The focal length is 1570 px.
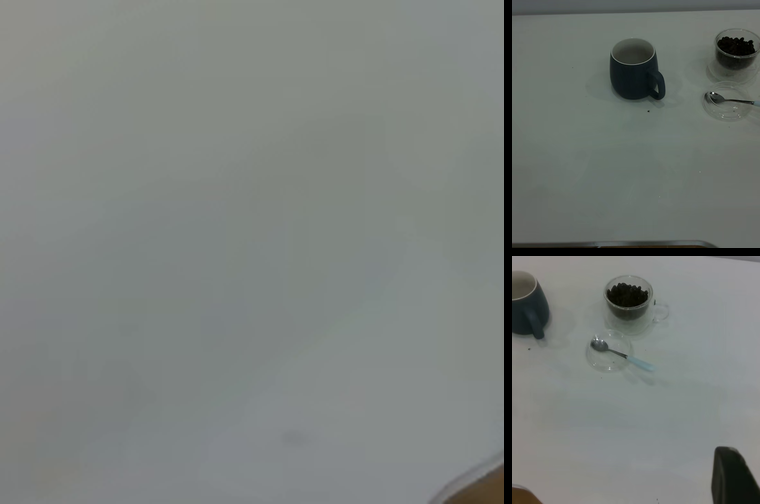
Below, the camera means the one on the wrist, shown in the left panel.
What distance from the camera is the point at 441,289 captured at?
48.2cm

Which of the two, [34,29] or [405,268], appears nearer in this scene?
[405,268]

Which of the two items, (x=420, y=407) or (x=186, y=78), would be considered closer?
(x=420, y=407)

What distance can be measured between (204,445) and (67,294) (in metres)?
0.06

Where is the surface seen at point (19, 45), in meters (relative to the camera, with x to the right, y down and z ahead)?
(-0.075, -0.067, 0.520)

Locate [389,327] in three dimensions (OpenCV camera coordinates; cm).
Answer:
(4.2, 2.3, 47.9)

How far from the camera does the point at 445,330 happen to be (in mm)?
477

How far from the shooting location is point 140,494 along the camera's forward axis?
466mm

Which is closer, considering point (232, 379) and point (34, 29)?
point (232, 379)

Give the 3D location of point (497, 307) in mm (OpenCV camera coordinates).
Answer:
(75, 17, 479)

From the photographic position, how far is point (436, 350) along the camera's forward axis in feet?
1.56

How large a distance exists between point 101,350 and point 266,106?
9.5 centimetres

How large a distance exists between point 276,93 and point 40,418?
12.7 centimetres

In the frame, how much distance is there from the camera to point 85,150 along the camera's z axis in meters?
0.51

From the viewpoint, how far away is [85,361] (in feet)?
1.58

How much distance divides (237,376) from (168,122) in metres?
0.09

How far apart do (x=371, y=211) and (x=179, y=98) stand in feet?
0.24

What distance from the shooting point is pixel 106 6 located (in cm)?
52.3

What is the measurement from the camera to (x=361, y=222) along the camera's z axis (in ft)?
1.61

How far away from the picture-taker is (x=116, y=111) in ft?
1.67

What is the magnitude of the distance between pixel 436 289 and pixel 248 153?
2.94 inches
